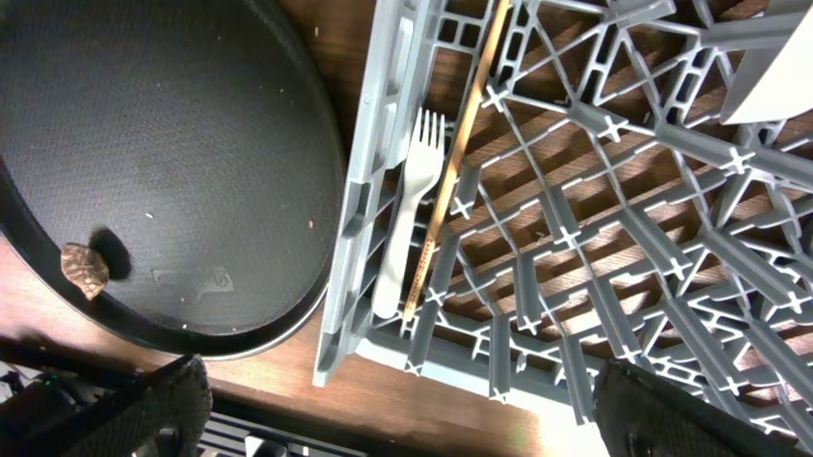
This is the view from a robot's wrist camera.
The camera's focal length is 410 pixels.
> Side offset from my fingertips to the white fork near (424, 158), in millimeters? Just the number. Positive means right.
13
> Measure how far the white fork near (424, 158) sits above or below the gripper's centerline in the wrist view. (in millimeters) Just the number. Use signs: + is up.
1
> how far is the white fork near (424, 158) in front of gripper along the direction its pointing
(in millimeters) Just the number.
191
